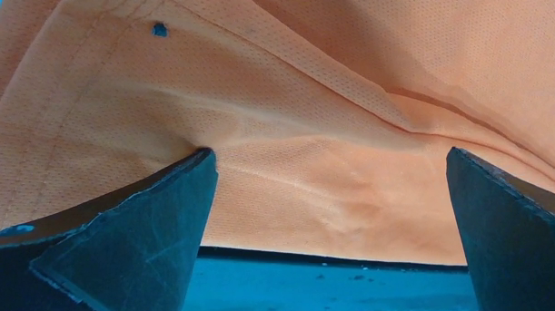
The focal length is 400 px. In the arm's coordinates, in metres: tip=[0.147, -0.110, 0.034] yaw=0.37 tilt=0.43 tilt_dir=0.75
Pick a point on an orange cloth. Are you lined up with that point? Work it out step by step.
Orange cloth: at (403, 21)
Where the gripper would land: (315, 140)
Gap right in the image ~ 0.040 m
Gap up in the image ~ 0.039 m
Image right, in the arm's axes = (cos(yaw), sin(yaw)) = (cos(0.37), sin(0.37)) = (0.932, 0.362)
Image up, in the arm's axes = (-sin(yaw), cos(yaw)) = (-0.362, 0.932)
Move = gap right * image right + gap up * image up = 0.040 * (0.932, 0.362) + 0.039 * (-0.362, 0.932) = (0.023, 0.051) m
Target = tip + move = (0.147, -0.110) + (0.023, 0.051) = (0.170, -0.059) m
Distance to move = sqrt(0.023**2 + 0.051**2) = 0.056 m
Lined up (within 0.02 m)? 0.056 >= 0.02, so no
